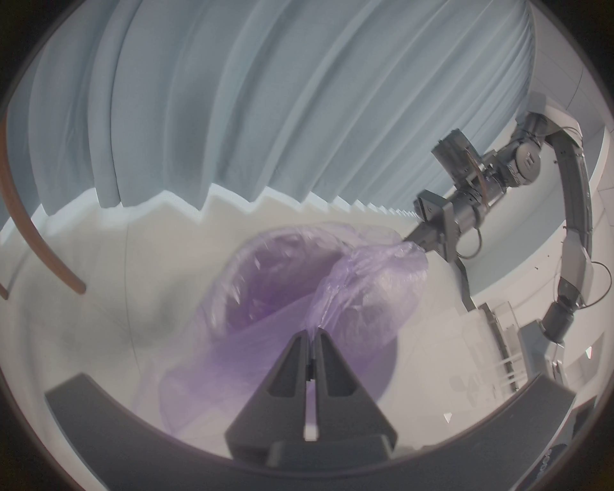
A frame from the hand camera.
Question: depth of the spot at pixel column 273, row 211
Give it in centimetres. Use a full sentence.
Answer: The distance between the lens and the spot at pixel column 273, row 211 is 59.2 centimetres.

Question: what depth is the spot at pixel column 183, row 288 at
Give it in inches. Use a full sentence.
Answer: The spot at pixel column 183, row 288 is at a depth of 11.6 inches.

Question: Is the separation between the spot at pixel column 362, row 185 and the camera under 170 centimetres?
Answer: yes

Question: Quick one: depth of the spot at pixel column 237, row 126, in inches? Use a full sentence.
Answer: The distance between the lens and the spot at pixel column 237, row 126 is 14.1 inches.

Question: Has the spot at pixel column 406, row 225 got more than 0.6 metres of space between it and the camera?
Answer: yes

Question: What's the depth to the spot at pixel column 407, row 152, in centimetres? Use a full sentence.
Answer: Measured from the camera, the spot at pixel column 407, row 152 is 75.6 centimetres away.

